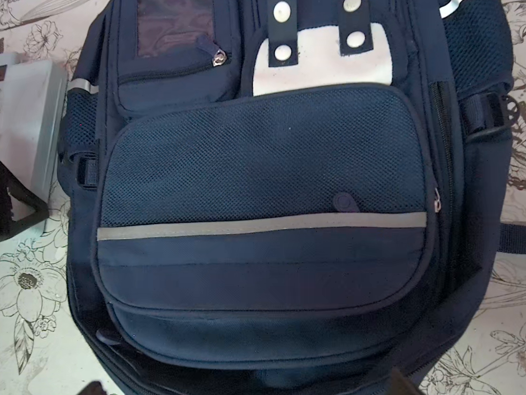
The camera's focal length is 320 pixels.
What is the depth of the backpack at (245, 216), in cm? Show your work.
Actual size ≈ 37.4 cm
Opposite edges: (74, 319), (512, 58)
Apparent size = √((512 - 74)² + (319 - 58)²) = 510 px
Distance from the camera = focal length · actual size / apparent size = 320 · 37.4 / 510 = 23.5 cm
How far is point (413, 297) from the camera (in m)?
0.20
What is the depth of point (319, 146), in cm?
23.4
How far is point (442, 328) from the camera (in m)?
0.18
